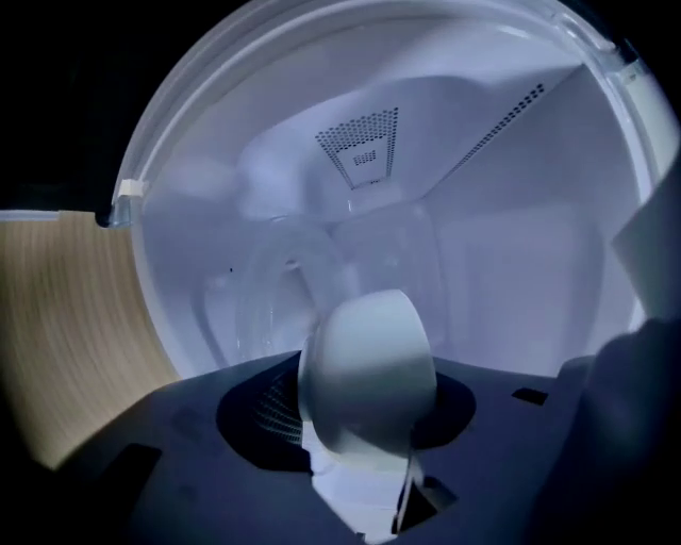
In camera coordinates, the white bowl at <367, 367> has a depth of 67 millimeters.
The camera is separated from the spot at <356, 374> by 67 millimeters.
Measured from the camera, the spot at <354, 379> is 66 millimeters away.
